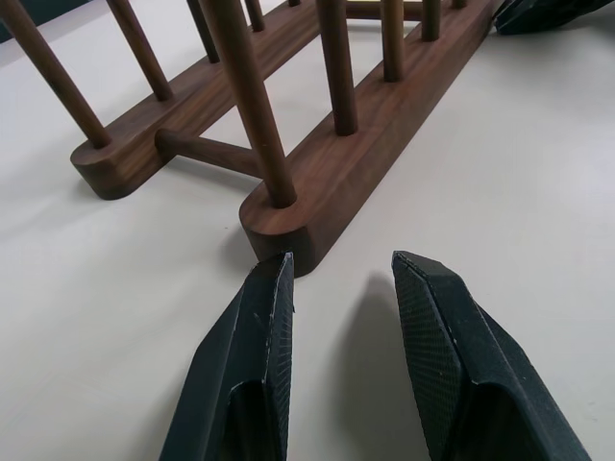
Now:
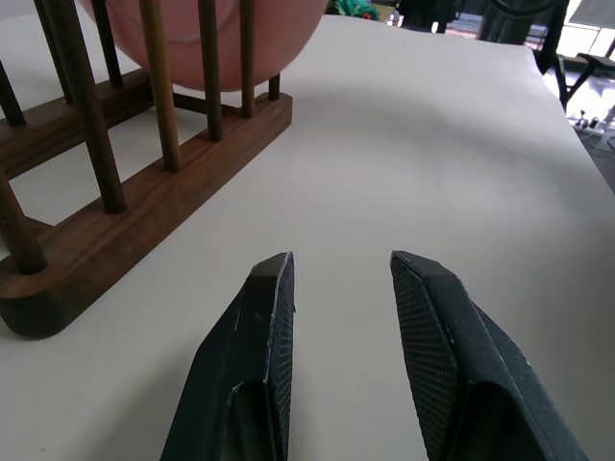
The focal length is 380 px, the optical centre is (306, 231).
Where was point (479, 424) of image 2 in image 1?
on the gripper
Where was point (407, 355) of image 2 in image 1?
on the gripper
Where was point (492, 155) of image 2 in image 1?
out of view
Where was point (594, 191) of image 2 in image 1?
out of view
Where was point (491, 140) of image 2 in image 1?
out of view
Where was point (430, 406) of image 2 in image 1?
on the gripper
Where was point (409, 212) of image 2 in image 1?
out of view
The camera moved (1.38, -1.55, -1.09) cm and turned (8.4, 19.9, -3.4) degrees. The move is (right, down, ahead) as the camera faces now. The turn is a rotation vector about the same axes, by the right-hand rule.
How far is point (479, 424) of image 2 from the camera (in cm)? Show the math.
In image 1: it moves with the camera, so can't triangulate
Depth by eye ≈ 5.9 cm
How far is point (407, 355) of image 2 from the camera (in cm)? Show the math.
In image 1: it moves with the camera, so can't triangulate
Depth by eye ≈ 8.6 cm
